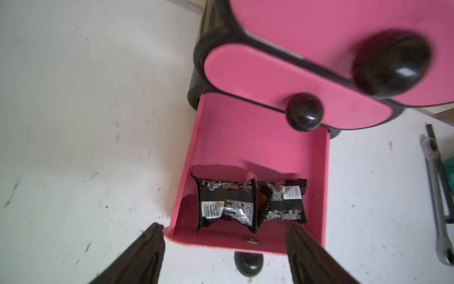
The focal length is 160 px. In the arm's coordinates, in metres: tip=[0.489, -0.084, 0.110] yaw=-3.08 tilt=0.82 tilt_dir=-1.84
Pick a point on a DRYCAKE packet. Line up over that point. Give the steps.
DRYCAKE packet: at (227, 199)
Where the gripper would land: (205, 216)
Offset right in the image ~ 0.021 m
Offset up in the image ~ 0.015 m
Image right, in the arm's axes = (cos(yaw), sin(yaw)) = (cos(-3.08), sin(-3.08)) = (-0.998, -0.062)
Image up, in the arm's axes = (-sin(yaw), cos(yaw)) = (0.062, -0.998)
Move = offset right * image right + offset up * image up = 0.021 * (-0.998, -0.062) + 0.015 * (0.062, -0.998) = (-0.020, -0.016) m
New position = tip + move = (0.489, -0.084) + (-0.020, -0.016) = (0.469, -0.100) m
Length of the move = sqrt((-0.020)**2 + (-0.016)**2) = 0.026 m
Lined up before moving (within 0.02 m)? 0.026 >= 0.02, so no
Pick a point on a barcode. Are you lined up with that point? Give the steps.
Barcode: at (211, 207)
Where the gripper would land: (205, 216)
Offset right in the image ~ 0.006 m
Offset up in the image ~ 0.008 m
Image right, in the arm's axes = (cos(yaw), sin(yaw)) = (cos(-3.08), sin(-3.08)) = (-0.998, -0.062)
Image up, in the arm's axes = (-sin(yaw), cos(yaw)) = (0.062, -0.998)
Move = offset right * image right + offset up * image up = 0.006 * (-0.998, -0.062) + 0.008 * (0.062, -0.998) = (-0.005, -0.008) m
New position = tip + move = (0.489, -0.084) + (-0.005, -0.008) = (0.484, -0.092) m
Length of the move = sqrt((-0.005)**2 + (-0.008)**2) = 0.009 m
Lined up (within 0.02 m)? 0.009 < 0.02, so yes
